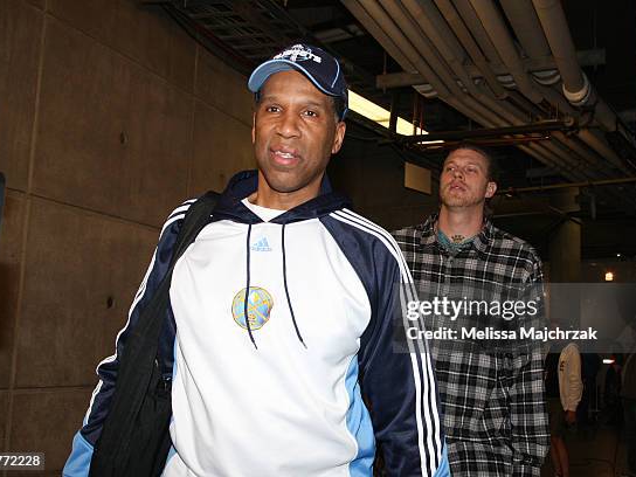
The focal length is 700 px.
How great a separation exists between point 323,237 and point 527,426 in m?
1.25

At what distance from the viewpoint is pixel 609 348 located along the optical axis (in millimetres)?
10350

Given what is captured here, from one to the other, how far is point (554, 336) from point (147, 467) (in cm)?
638

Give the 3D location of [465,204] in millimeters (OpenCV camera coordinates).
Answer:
(549, -128, 2601)

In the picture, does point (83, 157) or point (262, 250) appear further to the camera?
point (83, 157)

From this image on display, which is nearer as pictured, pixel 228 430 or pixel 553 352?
pixel 228 430

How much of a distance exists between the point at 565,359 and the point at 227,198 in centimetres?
398

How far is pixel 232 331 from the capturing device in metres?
1.29

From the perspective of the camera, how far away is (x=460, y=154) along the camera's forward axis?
274 centimetres

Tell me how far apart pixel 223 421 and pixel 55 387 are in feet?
9.69

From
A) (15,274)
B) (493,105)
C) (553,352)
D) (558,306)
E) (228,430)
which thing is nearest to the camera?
(228,430)

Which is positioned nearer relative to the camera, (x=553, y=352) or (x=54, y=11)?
(x=54, y=11)

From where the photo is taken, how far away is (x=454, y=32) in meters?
4.29

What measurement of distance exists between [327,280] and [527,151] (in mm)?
5901

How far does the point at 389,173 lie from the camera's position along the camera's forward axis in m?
9.75

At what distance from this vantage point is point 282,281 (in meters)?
1.35

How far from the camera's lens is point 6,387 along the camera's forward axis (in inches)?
139

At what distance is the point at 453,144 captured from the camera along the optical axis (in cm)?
602

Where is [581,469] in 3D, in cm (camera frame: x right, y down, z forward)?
(241, 211, 640)

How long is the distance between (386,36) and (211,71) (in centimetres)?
158

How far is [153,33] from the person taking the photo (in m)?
4.67

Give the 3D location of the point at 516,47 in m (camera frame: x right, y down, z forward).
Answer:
(1.28, -1.23, 4.52)

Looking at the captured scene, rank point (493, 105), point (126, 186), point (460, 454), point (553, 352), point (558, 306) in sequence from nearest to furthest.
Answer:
point (460, 454) < point (126, 186) < point (493, 105) < point (553, 352) < point (558, 306)
